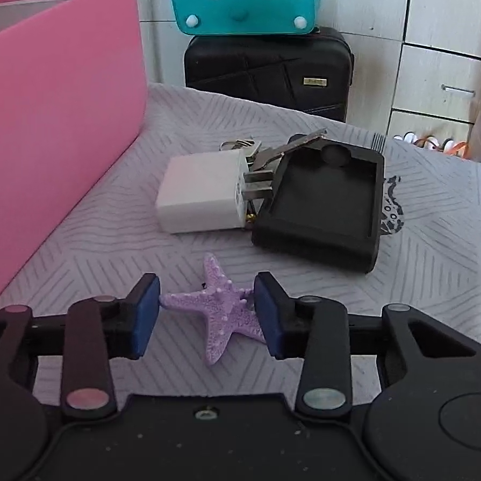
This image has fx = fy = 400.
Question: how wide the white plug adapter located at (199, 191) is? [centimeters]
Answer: Around 4.4 centimeters.

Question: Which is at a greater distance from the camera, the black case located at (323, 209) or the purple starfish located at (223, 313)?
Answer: The black case.

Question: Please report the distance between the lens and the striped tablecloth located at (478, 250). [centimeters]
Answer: Around 18.6 centimeters.

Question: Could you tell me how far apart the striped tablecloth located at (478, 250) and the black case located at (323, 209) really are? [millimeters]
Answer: Around 96 millimeters.

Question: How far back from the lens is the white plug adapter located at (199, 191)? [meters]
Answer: Around 0.200 meters.

